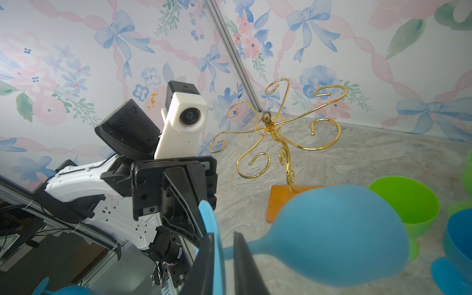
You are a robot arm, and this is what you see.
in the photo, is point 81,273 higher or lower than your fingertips Lower.
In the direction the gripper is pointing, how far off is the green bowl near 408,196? Roughly 16cm.
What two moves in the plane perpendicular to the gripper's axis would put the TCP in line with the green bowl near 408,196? Right 33cm and down 12cm.
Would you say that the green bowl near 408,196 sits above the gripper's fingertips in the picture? Yes.
